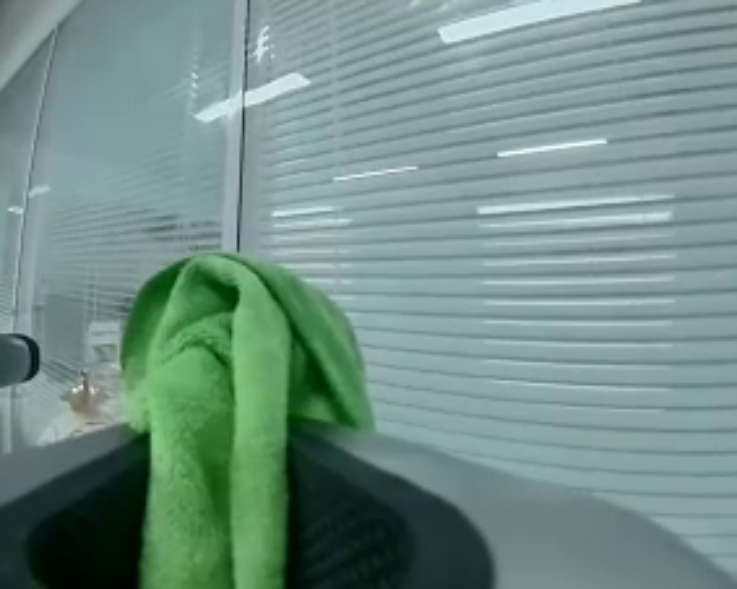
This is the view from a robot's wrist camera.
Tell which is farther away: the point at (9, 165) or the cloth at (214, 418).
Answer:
The point at (9, 165).
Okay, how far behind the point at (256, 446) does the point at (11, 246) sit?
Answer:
About 105.6 centimeters.
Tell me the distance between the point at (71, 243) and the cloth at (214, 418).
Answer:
About 113.5 centimeters.
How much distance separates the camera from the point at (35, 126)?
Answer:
About 106.1 centimeters.
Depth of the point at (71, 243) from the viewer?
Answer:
About 89.3 centimeters.
